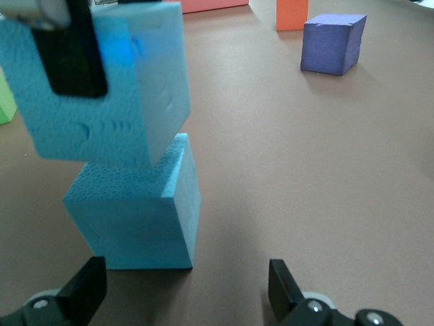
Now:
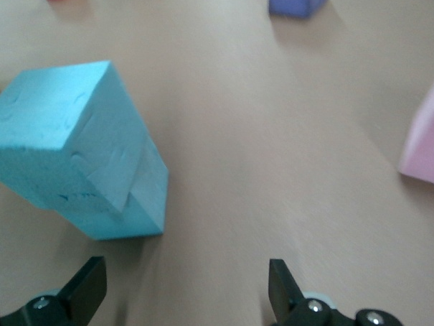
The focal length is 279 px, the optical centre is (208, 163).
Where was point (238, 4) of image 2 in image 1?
[269, 62]
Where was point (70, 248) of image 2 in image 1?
hidden
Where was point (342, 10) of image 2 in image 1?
[374, 72]
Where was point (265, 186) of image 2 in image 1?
[318, 223]
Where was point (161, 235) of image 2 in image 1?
[190, 269]
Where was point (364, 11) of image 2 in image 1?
[396, 74]
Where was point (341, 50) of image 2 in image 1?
[380, 103]
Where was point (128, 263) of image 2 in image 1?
[145, 302]
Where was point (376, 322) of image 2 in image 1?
on the gripper
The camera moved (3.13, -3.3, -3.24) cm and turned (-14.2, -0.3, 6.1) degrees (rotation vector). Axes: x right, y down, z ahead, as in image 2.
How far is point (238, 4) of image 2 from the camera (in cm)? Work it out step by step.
Same point in image 1: (269, 62)
Lens distortion: small
With the camera's turn undone = (269, 62) rotated by (14.2, 0.3, -6.1) degrees = (262, -33)
Shift in y = -33 - 4 = -37 px
Pixels from centre = -33 - 163 = -196 px
Depth = (focal length * move down - pixels from centre * move ahead) / shift = (279 * (-3.3) - (-196) * (-3.24)) / (-37) = (-920.7 - 635.04) / (-37) = -1555.74 / (-37) = 42.0 cm
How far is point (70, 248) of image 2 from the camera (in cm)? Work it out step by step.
Same point in image 1: hidden, so can't triangulate
Estimated depth ~ 22.6 cm
